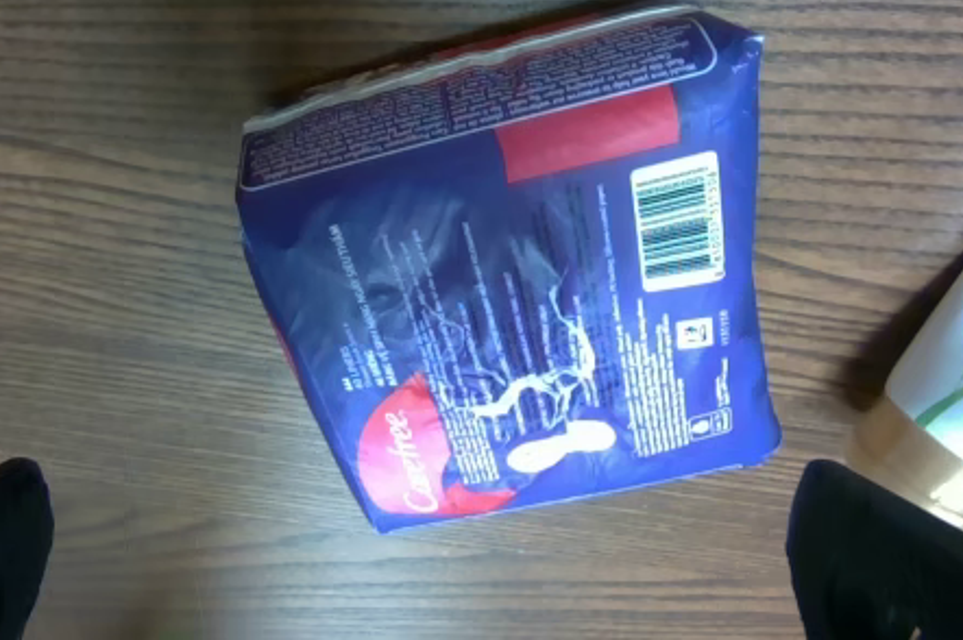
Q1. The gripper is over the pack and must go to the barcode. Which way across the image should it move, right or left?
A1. right

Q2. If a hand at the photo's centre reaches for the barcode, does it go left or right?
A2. right

